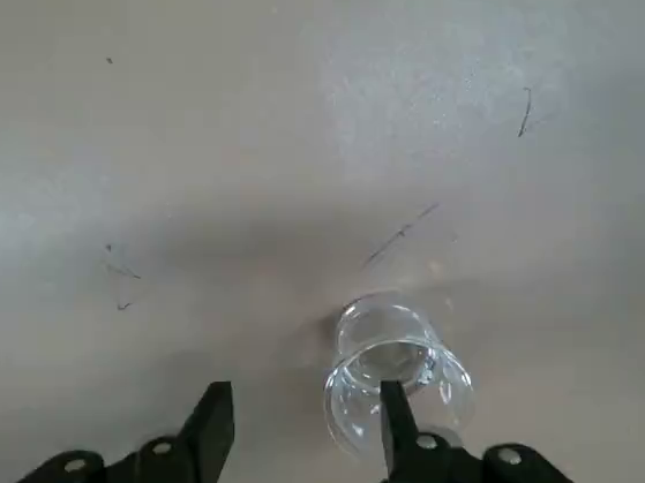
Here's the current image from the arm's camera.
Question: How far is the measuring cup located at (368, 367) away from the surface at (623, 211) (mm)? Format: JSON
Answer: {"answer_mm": 133}

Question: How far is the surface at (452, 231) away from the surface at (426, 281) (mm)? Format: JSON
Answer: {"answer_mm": 25}

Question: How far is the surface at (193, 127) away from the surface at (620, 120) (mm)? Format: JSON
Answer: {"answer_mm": 181}

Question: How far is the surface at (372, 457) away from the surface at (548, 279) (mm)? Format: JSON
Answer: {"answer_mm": 117}

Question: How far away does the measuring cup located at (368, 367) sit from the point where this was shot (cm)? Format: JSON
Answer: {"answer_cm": 21.4}

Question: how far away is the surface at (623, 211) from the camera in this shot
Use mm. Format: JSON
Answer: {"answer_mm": 190}

